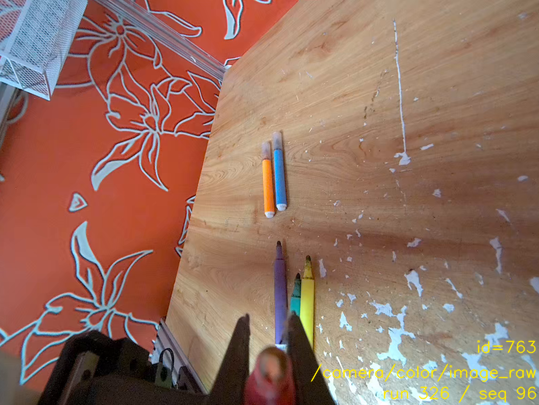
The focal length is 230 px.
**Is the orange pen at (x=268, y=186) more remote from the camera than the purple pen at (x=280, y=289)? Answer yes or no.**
Yes.

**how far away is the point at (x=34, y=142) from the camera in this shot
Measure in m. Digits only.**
0.495

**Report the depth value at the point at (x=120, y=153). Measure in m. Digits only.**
0.593

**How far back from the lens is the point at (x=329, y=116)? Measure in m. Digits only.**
0.319

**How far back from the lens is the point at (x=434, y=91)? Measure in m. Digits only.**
0.219

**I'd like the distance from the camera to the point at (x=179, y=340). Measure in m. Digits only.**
0.520

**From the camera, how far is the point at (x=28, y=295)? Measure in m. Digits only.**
0.488

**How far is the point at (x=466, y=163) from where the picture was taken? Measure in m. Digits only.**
0.186

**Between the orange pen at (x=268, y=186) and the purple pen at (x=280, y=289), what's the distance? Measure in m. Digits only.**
0.152

